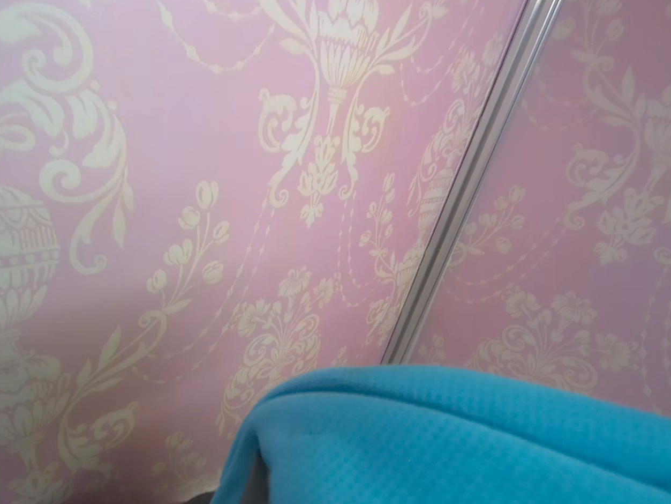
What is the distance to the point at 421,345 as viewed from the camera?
736 millimetres

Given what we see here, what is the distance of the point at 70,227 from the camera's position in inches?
8.81

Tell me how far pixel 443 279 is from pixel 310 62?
1.559 feet

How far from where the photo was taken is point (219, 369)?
39.7 cm

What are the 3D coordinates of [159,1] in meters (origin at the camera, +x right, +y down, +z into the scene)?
(-0.110, -0.145, 0.212)

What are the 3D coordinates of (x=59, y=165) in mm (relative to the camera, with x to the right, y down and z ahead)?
(-174, -51, 205)

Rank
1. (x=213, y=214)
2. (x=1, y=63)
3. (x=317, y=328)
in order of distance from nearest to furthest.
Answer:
(x=1, y=63) → (x=213, y=214) → (x=317, y=328)

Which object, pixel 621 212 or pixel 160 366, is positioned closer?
pixel 160 366

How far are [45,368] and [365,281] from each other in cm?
40.9

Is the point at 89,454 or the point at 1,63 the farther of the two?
the point at 89,454

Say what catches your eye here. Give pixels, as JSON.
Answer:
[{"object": "cloth", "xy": [497, 472]}]

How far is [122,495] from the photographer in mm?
366

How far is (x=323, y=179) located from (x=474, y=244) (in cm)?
35.6

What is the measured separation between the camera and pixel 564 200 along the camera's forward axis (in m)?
0.560

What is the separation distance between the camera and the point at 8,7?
0.535ft

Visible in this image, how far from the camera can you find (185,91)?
0.245 meters

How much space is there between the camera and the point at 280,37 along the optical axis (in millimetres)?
284

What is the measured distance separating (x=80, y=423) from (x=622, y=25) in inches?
28.68
